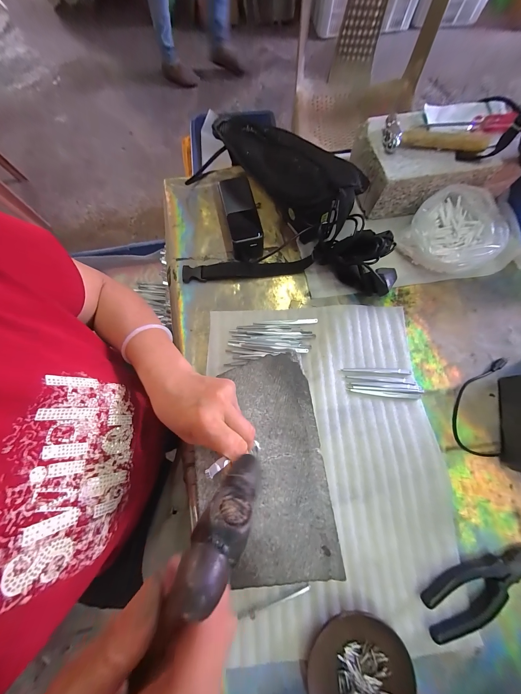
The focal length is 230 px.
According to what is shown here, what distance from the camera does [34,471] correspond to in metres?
0.174

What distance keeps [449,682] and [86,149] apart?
2124 millimetres

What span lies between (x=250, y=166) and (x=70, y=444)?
41.8cm

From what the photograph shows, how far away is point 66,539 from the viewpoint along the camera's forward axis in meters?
0.178

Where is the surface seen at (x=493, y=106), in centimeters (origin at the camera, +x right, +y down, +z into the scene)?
(39.3, -40.6, 38.2)

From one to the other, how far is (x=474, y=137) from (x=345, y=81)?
2.203ft

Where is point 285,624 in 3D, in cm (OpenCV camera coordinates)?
(3.0, 33.1, 27.0)

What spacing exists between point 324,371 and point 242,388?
0.437 ft

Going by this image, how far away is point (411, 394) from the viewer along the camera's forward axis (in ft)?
1.106

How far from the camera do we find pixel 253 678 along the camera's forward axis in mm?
260

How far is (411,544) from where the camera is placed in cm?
29.1

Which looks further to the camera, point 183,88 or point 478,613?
point 183,88

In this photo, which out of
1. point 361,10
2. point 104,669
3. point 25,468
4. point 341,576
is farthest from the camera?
point 361,10

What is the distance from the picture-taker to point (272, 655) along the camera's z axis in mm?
265

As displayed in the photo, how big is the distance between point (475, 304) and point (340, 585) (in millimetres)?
462

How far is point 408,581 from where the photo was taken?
28.1 centimetres

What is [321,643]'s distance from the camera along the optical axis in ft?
0.860

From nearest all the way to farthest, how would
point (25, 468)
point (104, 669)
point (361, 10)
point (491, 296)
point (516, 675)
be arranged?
point (104, 669) → point (25, 468) → point (516, 675) → point (491, 296) → point (361, 10)

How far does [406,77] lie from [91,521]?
1245 millimetres

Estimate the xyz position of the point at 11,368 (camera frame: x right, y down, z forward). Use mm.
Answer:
(-185, 16, 169)

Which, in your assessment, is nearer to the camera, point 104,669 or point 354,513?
point 104,669

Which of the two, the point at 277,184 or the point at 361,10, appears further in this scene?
the point at 361,10

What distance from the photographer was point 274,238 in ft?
1.389
